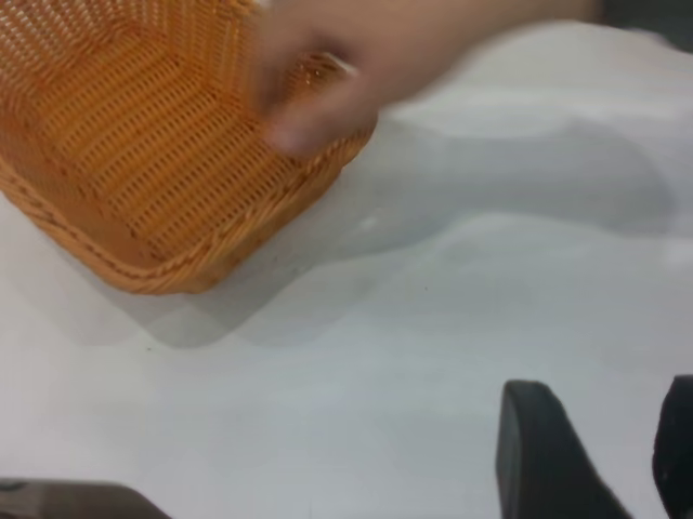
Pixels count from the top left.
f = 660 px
**Question:** Let me know the depth of the surface at column 691, row 149. Reply in plain English.
**Answer:** 497 mm or so.

**Question:** How far is the surface at column 690, row 265 from me, looking through this camera? Reply in plain English.
**Answer:** That's 457 mm.

**Question:** Work out which of the surface at column 149, row 449 and the surface at column 27, row 225 is closer to the camera. Reply in plain English.
**Answer:** The surface at column 149, row 449.

**Question:** How far does the surface at column 267, row 439 lie from the point of view of this shot? Reply in plain English.
**Answer:** It's 404 mm away.

**Question:** From this vantage point, how far off is the surface at column 80, row 430? Reply in plain English.
**Answer:** The camera is 406 mm from the surface at column 80, row 430.

**Question:** Distance of the surface at column 74, row 364 from camera < 210 mm? Answer yes or no.
**Answer:** no

**Question:** How far do you reckon the surface at column 691, row 149 is from the surface at column 267, row 439? Reply in plain English.
**Answer:** Roughly 374 mm.

